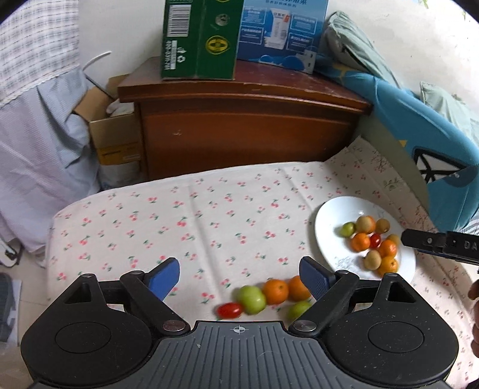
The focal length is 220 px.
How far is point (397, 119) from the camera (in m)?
0.33
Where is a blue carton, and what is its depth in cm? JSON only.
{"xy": [281, 30], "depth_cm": 43.3}
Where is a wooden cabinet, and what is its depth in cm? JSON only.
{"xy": [245, 126], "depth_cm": 38.6}
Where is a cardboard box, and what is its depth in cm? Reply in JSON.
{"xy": [115, 140], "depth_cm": 46.0}
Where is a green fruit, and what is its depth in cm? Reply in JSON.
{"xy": [252, 299], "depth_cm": 22.8}
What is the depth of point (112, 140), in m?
0.46
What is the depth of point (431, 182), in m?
0.27
